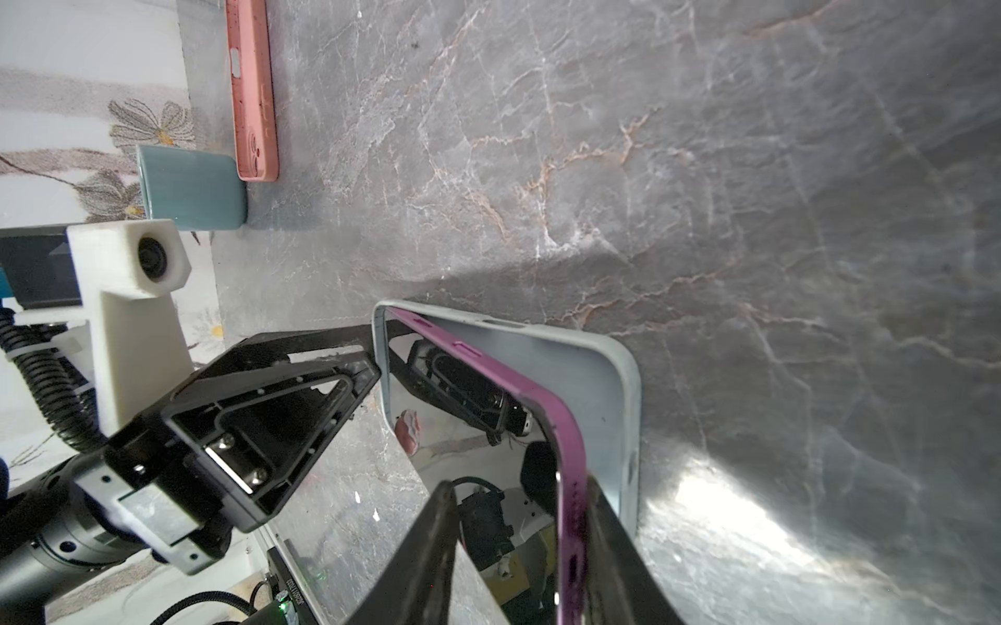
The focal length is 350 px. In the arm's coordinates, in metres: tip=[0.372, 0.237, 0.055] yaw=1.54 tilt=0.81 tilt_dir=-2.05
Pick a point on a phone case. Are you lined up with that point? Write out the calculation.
Phone case: pixel (606, 378)
Where the gripper would land, going straight down: (591, 439)
Gap right in the image ≈ 0.005 m
Gap up in the image ≈ 0.022 m
Image right, in the arm's axes = (cos(yaw), sin(yaw)) = (cos(1.54), sin(1.54)) = (0.031, 1.000)
Image up, in the arm's axes = (-sin(yaw), cos(yaw)) = (-1.000, 0.031)
Move = gap right × image right + gap up × image up = 0.005 × (0.031, 1.000) + 0.022 × (-1.000, 0.031) = (-0.022, 0.006) m
Goal = tip + move = (0.372, 0.237) + (-0.022, 0.006) = (0.350, 0.243) m
Distance to move = √((-0.022)² + 0.006²) = 0.023 m
Lined up (within 0.02 m)? 0.023 ≥ 0.02, so no
